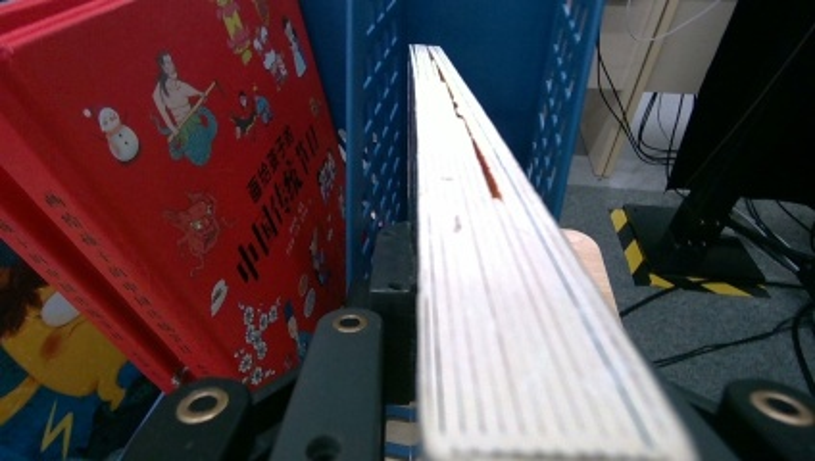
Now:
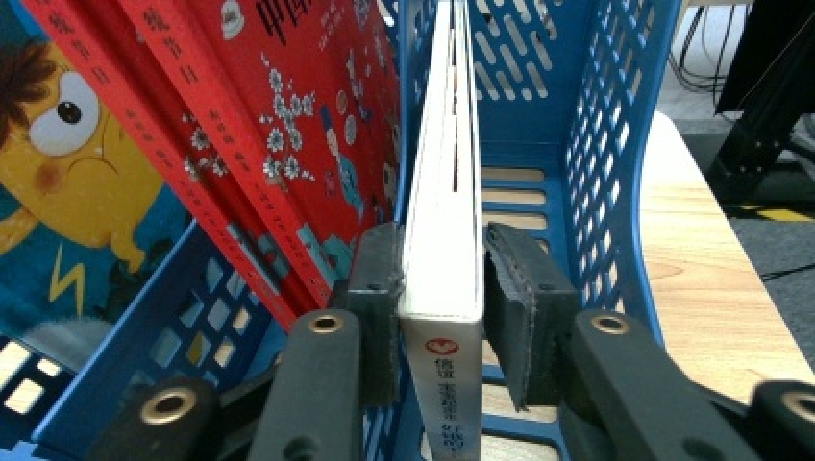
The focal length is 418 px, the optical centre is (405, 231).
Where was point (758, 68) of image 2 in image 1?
[701, 155]
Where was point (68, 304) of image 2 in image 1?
[55, 451]
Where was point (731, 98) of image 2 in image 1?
[680, 176]
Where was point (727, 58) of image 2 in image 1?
[679, 134]
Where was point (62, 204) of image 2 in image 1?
[61, 365]
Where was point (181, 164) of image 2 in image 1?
[170, 380]
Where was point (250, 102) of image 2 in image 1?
[227, 348]
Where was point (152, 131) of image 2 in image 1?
[151, 363]
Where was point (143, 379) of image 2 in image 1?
out of view
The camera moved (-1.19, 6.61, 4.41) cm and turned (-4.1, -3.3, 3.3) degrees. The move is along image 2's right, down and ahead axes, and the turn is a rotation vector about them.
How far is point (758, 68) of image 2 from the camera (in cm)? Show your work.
In image 1: (701, 155)
Lens distortion: small
Without the rotation = (701, 155) rotated by (4.1, 3.3, -3.3) degrees = (738, 101)
Disparity in y = 101 − 68 = 33 px
Pixels from centre = 101 − 231 = -130 px
Depth = (focal length × move down − pixels from centre × move ahead) / disparity = (418 × 6.61 − (-130) × 4.41) / 33 = (2762.98 − (-573.3)) / 33 = 3336.28 / 33 = 101.1 cm
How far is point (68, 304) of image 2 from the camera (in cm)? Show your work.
In image 1: (55, 451)
Lens distortion: small
Without the rotation = (55, 451) rotated by (4.1, 3.3, -3.3) degrees = (116, 423)
Disparity in y = 423 − 304 = 119 px
Pixels from centre = 423 − 231 = 192 px
Depth = (focal length × move down − pixels from centre × move ahead) / disparity = (418 × 6.61 − 192 × 4.41) / 119 = (2762.98 − 846.72) / 119 = 1916.26 / 119 = 16.1 cm
